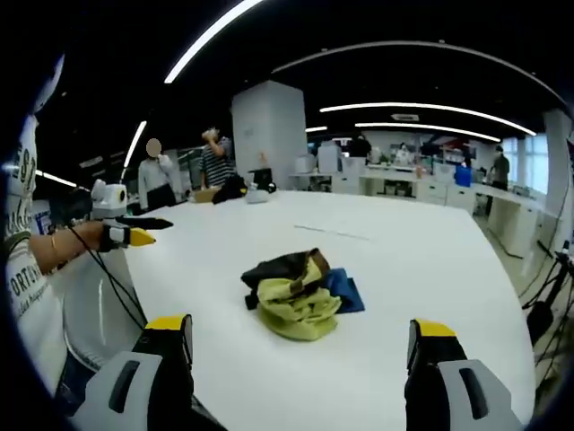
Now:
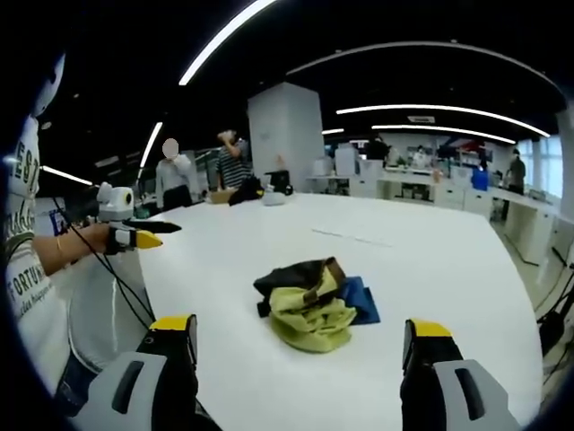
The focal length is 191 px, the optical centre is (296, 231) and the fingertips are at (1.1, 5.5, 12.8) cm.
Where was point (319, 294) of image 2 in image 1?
[305, 283]
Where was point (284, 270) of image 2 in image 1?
[270, 263]
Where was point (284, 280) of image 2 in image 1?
[270, 272]
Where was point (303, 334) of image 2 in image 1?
[291, 323]
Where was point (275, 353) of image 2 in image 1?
[264, 343]
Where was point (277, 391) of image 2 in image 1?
[268, 379]
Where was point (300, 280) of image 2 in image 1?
[285, 271]
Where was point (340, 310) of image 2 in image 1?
[325, 299]
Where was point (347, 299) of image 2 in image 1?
[332, 288]
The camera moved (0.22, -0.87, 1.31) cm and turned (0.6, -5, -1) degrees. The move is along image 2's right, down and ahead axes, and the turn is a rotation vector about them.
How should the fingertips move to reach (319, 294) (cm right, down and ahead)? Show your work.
Same point in image 1: (305, 283)
Lens distortion: small
With the camera's turn undone = (305, 283) rotated by (-0.6, 5, 1) degrees = (321, 286)
Disparity in y = 286 - 294 = -8 px, too small to triangulate
Depth by eye ~ 25.4 cm
Right of the camera ~ 3.2 cm
Down from the camera ~ 8.7 cm
From the fingertips = (right, down, depth) - fingertips = (3.2, 8.7, 25.4) - (1.1, 5.5, 12.8) = (2.1, 3.2, 12.6) cm
Is that point where the fingertips would close? no
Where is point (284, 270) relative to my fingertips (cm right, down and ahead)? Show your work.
Same point in image 1: (270, 263)
Lens distortion: small
With the camera's turn undone = (270, 263) rotated by (-0.6, 5, 1) degrees = (286, 264)
Disparity in y = 264 - 270 = -6 px, too small to triangulate
Depth by eye ~ 33.0 cm
Right of the camera ~ -2.1 cm
Down from the camera ~ 6.9 cm
From the fingertips = (right, down, depth) - fingertips = (-2.1, 6.9, 33.0) - (1.1, 5.5, 12.8) = (-3.2, 1.4, 20.2) cm
Is that point where the fingertips would close? no
